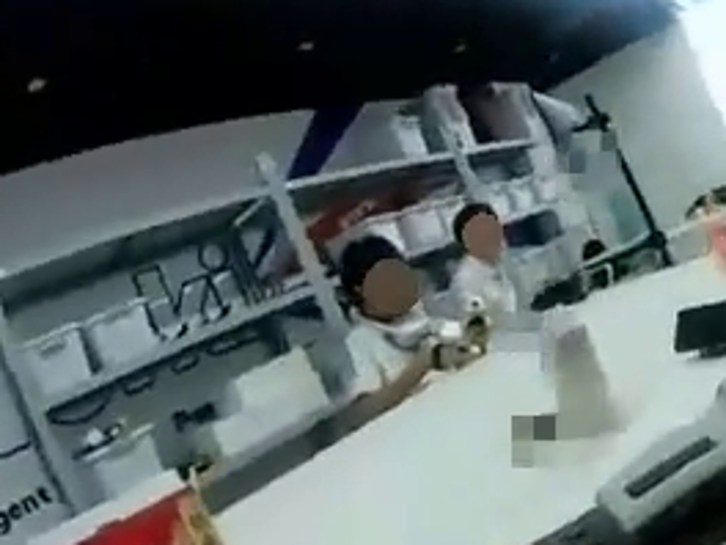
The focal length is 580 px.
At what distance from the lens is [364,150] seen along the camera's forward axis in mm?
4096

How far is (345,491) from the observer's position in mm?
951

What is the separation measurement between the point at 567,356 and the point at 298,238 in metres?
2.24

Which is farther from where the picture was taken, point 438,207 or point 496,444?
point 438,207

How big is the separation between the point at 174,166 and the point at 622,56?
4020 mm

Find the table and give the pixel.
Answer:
(345, 516)

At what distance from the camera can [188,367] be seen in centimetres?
297.8

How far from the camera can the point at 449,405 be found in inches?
49.95

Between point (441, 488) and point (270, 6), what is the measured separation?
2.70m

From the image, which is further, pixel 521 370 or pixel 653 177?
pixel 653 177

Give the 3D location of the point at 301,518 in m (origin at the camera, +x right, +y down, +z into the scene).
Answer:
(-0.106, 0.405, 0.900)

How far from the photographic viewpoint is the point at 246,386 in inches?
102.14

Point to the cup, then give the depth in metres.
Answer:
(570, 372), 0.711 metres

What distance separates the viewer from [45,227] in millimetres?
2775

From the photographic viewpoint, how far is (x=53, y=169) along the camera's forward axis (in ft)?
9.53

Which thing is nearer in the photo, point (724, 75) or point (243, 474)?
point (243, 474)

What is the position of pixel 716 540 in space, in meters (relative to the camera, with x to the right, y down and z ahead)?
(0.077, 0.055, 0.099)

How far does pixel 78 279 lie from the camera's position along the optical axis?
270.3 cm

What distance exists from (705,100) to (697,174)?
2.210ft
